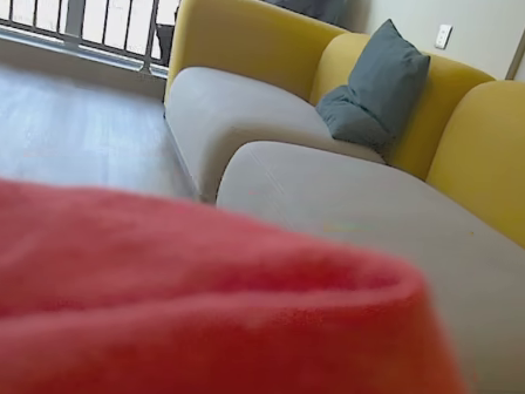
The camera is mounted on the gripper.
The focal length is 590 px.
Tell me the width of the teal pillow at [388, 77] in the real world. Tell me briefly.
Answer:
The physical width of the teal pillow at [388, 77] comes out to 0.33 m.
